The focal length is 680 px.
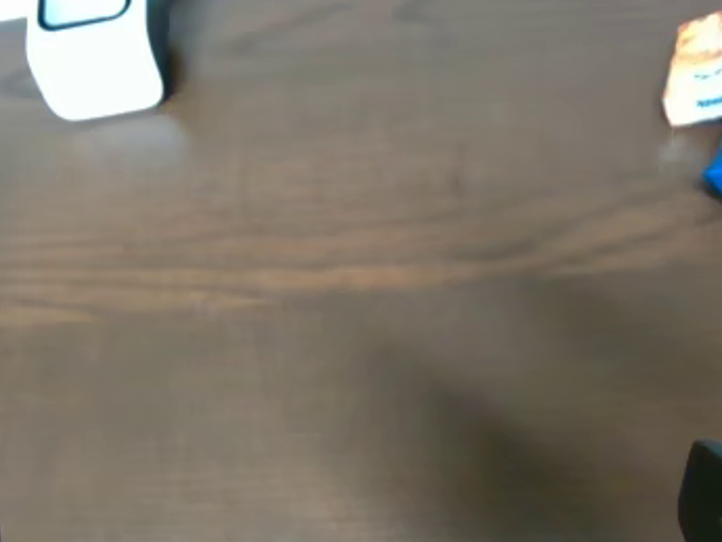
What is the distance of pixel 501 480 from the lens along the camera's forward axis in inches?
11.92

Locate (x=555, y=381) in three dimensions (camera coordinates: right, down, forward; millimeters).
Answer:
(92, 53, 328)

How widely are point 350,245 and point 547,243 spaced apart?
0.109m

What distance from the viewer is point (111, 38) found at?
450 mm

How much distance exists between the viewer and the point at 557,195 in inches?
15.63

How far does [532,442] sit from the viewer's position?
1.023ft

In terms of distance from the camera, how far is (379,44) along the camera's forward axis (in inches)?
19.91

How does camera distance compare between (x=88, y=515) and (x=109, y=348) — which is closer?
(x=88, y=515)

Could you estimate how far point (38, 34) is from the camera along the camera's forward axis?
457mm

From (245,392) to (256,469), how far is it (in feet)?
0.138

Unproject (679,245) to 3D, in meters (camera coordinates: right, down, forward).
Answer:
(0.166, -0.013, 0.366)

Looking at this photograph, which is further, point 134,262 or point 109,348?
point 134,262

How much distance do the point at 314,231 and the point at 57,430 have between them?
0.587 feet

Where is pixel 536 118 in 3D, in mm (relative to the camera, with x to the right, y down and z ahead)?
(111, -97, 437)

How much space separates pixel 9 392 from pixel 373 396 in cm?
20.1

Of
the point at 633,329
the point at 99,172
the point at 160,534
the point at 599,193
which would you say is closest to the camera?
the point at 160,534

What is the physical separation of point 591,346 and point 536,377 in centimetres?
3.2

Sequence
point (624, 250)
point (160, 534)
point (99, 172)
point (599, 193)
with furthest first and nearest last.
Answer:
point (99, 172)
point (599, 193)
point (624, 250)
point (160, 534)

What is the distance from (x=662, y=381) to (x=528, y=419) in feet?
0.212

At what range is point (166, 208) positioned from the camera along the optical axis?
431mm

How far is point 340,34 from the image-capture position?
0.520 m

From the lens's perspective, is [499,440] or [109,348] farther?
[109,348]

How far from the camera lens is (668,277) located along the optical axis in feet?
1.165
